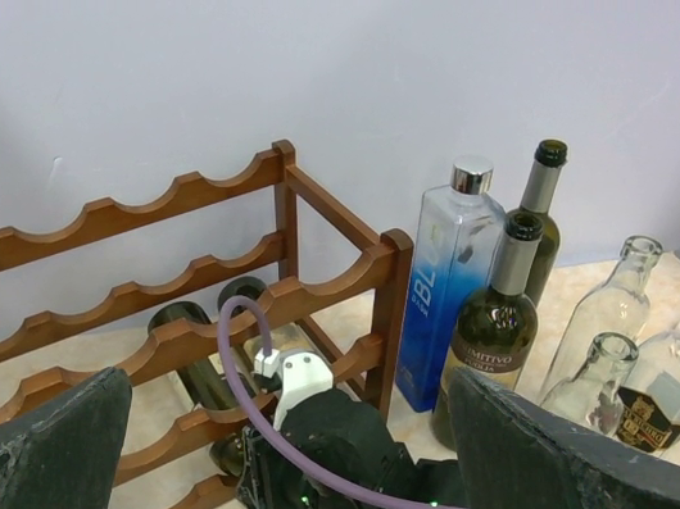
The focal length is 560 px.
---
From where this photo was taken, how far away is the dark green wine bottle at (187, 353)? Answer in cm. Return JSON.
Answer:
{"estimate_cm": 41.8}
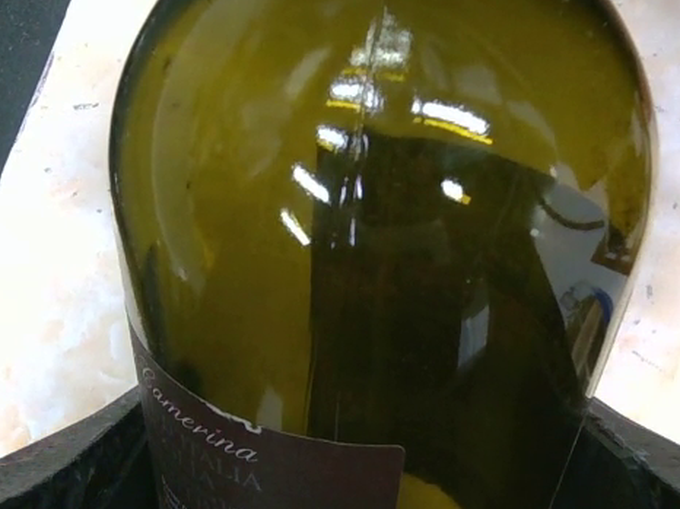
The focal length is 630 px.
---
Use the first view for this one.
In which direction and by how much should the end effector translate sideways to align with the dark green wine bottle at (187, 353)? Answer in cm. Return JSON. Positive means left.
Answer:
{"left_cm": 7.5}
